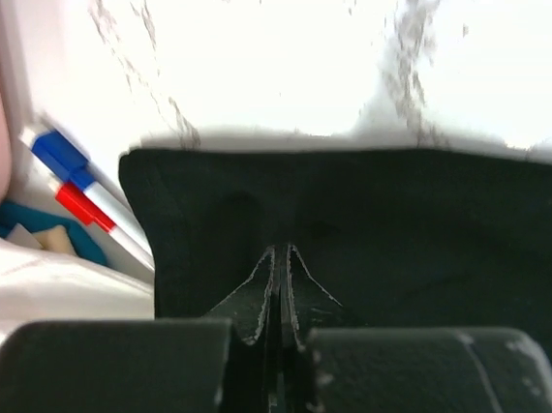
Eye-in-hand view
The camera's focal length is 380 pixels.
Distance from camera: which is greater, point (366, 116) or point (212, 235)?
point (212, 235)
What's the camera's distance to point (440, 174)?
around 136 mm
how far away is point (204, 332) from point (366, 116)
around 119 mm
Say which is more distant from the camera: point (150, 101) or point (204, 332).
point (150, 101)
